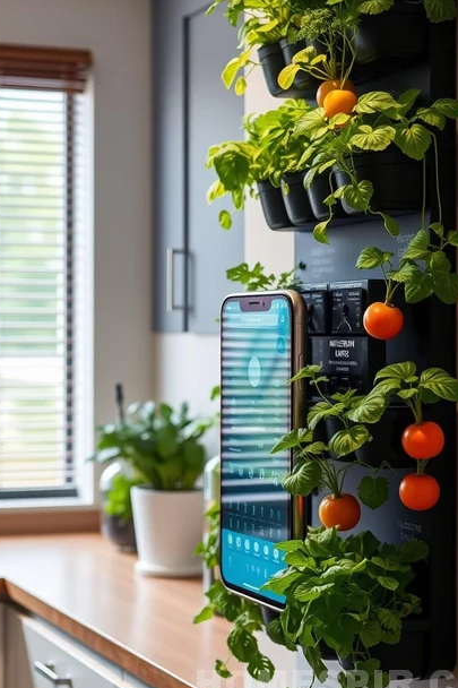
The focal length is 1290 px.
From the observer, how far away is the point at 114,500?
3.25 meters

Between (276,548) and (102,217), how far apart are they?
2178 mm

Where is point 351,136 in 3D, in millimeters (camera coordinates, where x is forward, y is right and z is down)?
(1535, 145, -246)

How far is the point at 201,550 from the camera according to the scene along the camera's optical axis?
207cm

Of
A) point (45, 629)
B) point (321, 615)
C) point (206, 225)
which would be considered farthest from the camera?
point (206, 225)

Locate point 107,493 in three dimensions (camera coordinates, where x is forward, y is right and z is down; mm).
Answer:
(3297, -310, 384)

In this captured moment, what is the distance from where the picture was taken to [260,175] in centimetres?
180

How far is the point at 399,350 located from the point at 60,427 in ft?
7.00

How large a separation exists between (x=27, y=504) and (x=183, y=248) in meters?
0.85

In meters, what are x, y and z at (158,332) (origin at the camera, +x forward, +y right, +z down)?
(3.68, -0.20, -0.03)

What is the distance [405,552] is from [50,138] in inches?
92.9

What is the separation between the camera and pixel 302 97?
182 cm

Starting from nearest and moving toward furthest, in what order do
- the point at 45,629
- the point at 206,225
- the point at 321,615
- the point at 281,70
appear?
the point at 321,615 → the point at 281,70 → the point at 45,629 → the point at 206,225

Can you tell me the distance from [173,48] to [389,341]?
204 centimetres

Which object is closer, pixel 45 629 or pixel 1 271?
pixel 45 629

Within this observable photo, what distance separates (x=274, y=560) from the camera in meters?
1.78

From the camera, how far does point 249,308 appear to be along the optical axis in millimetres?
1854

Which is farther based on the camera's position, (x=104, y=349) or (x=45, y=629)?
(x=104, y=349)

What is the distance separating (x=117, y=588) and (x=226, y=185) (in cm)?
124

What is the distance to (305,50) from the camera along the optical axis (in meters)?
1.66

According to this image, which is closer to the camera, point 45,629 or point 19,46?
point 45,629

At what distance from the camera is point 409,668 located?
5.13 feet

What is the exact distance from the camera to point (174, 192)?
3525mm
